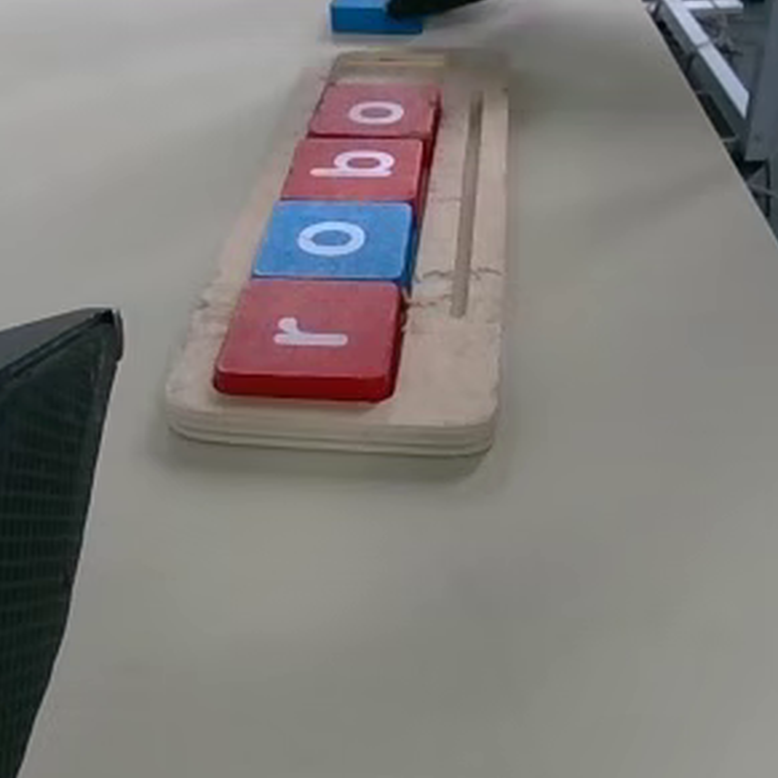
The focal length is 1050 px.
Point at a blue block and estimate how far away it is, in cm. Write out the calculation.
Pixel: (314, 239)
Endpoints: (264, 236), (414, 245)
Span in pixels = sqrt((414 - 264)^2 + (245 - 236)^2) = 150 px
Real span ≈ 3.1 cm
Depth = focal length * real span / span in pixels = 1050 * 3.1 / 150 = 21.7 cm
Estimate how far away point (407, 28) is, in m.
0.330
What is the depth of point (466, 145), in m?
0.260
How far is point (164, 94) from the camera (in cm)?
30.4
